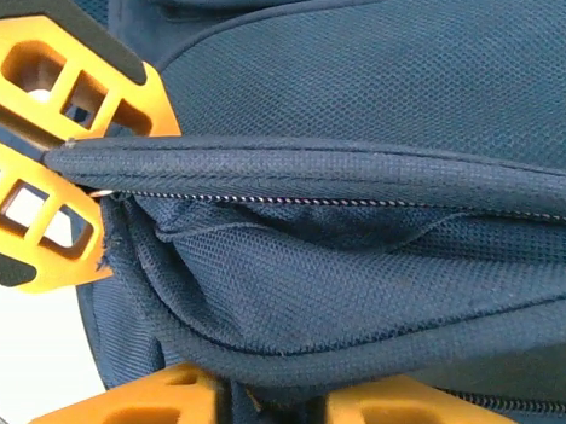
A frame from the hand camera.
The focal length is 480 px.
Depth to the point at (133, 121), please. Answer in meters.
~0.120 m
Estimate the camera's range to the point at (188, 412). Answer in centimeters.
~6.9 cm
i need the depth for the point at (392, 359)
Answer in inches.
~2.8 in
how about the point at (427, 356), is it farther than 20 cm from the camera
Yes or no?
no
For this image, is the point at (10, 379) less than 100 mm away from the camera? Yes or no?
no
